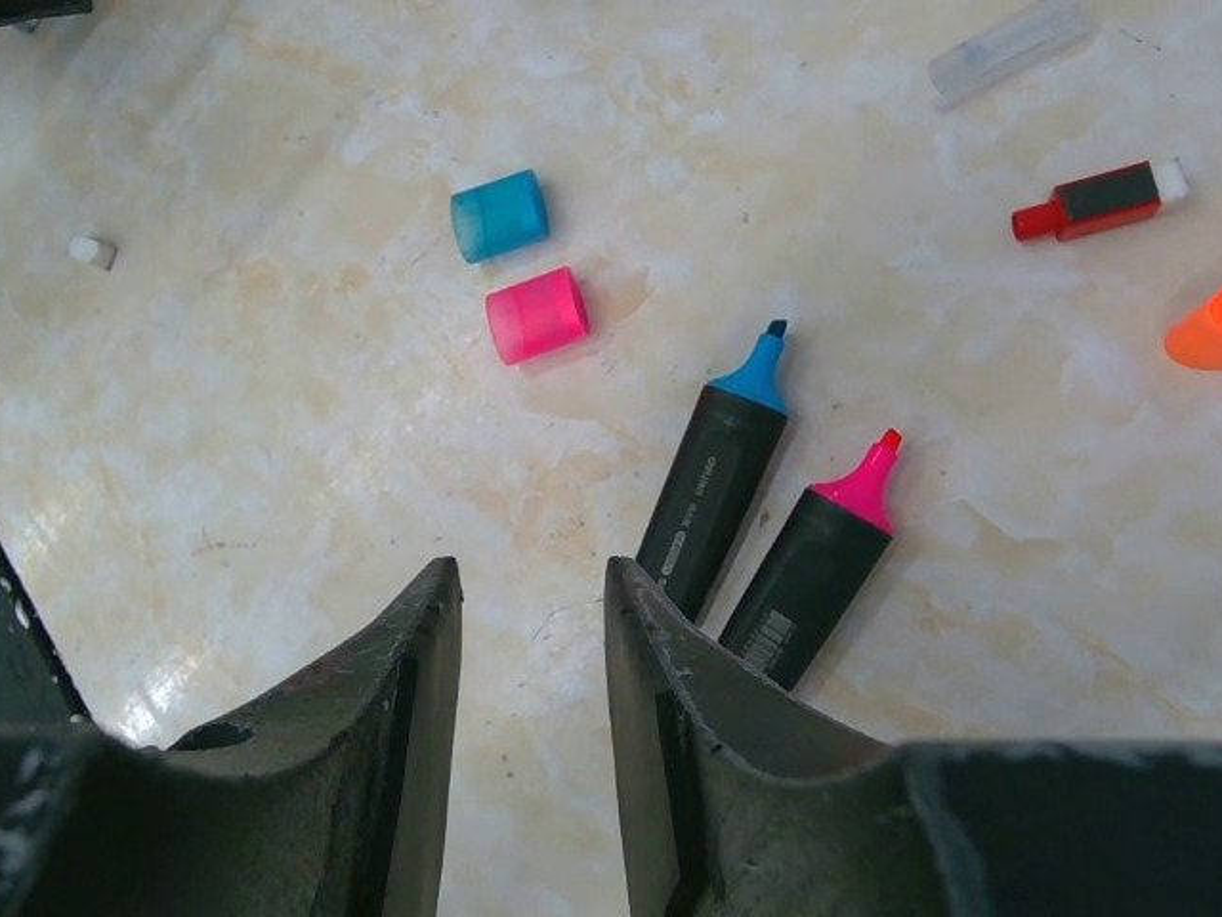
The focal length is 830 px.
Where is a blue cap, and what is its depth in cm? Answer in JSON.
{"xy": [497, 211], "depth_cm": 28.9}
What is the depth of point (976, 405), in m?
0.238
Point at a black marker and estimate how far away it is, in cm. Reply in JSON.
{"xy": [737, 419], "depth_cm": 24.6}
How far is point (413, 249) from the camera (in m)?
0.316
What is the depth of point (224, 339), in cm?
34.4
